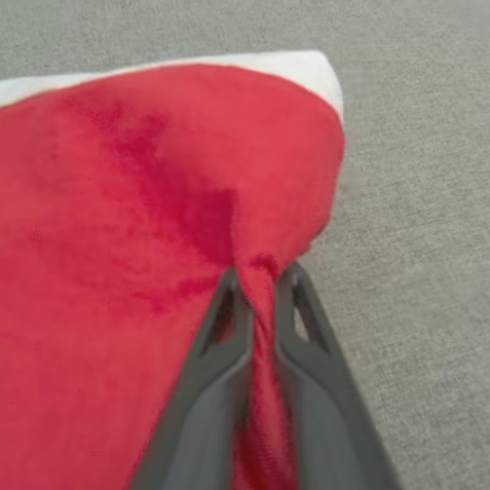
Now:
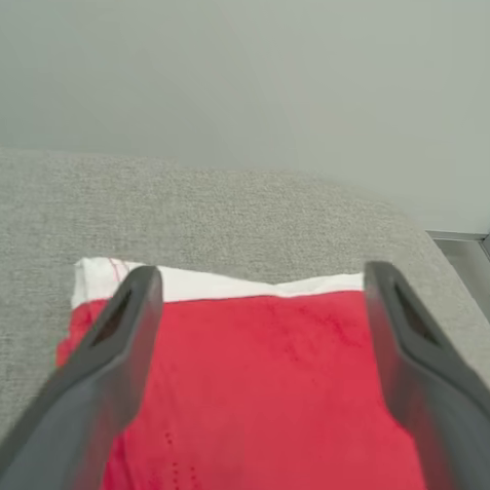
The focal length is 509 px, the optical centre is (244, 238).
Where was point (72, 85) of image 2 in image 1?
out of view
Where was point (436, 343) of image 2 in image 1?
on the gripper
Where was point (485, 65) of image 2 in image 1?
out of view
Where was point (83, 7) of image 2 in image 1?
out of view
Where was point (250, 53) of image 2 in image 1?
out of view
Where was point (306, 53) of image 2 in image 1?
out of view
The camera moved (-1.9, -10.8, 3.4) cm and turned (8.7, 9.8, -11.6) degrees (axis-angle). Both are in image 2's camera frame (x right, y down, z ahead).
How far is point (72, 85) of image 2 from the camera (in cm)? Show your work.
In image 1: out of view, so can't triangulate
Depth by eye: about 53.4 cm
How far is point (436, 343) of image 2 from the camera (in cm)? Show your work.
In image 1: it moves with the camera, so can't triangulate
Depth by eye: about 8.3 cm
